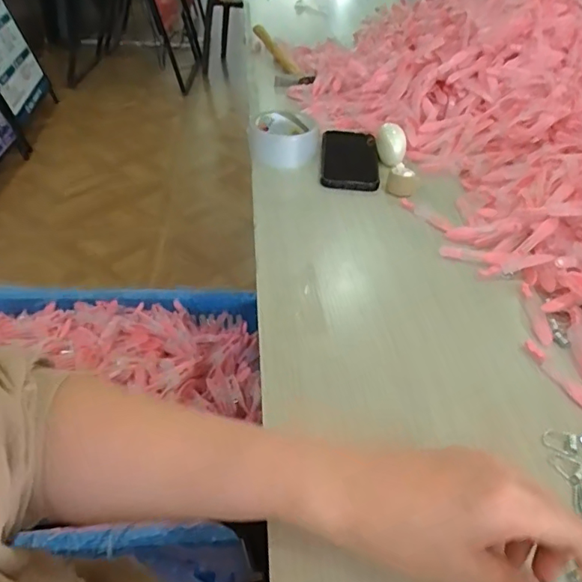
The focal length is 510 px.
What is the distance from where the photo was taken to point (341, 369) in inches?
16.90

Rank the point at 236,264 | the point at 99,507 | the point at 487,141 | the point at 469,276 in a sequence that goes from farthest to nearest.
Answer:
the point at 236,264 → the point at 487,141 → the point at 469,276 → the point at 99,507

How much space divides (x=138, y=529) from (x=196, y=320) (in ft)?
1.370

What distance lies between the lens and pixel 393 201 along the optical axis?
24.12 inches

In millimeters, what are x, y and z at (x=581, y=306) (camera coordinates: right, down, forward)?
(271, 15, 467)

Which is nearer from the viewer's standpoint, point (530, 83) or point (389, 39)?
point (530, 83)

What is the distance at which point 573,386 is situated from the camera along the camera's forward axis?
0.408 metres

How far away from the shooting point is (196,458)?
297mm

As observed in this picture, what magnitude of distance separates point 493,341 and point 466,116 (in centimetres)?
43.1

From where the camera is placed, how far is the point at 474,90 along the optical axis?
76.1cm

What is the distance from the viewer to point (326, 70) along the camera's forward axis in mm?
868

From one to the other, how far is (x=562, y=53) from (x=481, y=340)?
0.639 m

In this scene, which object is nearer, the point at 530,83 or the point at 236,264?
the point at 530,83

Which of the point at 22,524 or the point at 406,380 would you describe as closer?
the point at 22,524

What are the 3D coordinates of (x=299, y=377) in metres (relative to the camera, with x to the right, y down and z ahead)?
(0.008, 0.070, 0.419)

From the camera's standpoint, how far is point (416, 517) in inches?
9.73

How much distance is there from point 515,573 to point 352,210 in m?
0.421

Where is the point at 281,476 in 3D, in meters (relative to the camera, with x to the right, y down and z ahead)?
(-0.005, 0.100, 0.278)

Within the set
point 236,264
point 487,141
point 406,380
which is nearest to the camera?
point 406,380

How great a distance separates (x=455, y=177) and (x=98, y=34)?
1943 mm

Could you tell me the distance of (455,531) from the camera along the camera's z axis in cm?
24.3

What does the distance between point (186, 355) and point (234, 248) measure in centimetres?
81.1

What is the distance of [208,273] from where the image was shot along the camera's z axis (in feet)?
5.348
